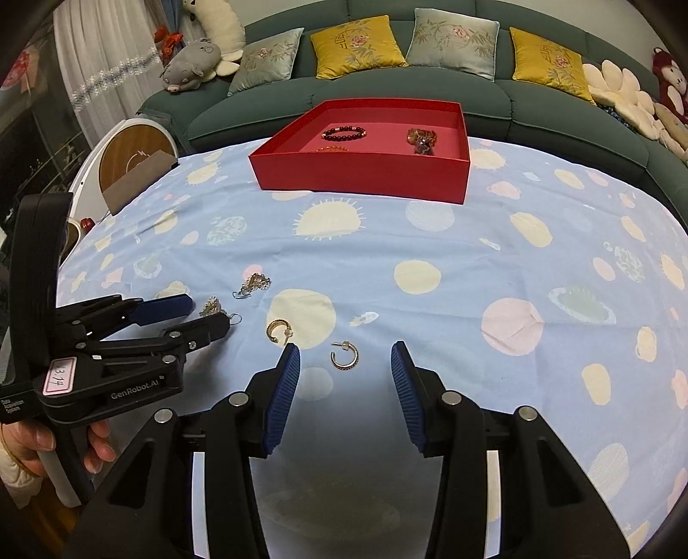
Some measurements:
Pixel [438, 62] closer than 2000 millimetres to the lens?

Yes

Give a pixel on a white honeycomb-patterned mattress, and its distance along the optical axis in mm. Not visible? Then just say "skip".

skip

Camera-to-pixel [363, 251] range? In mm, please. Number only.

214

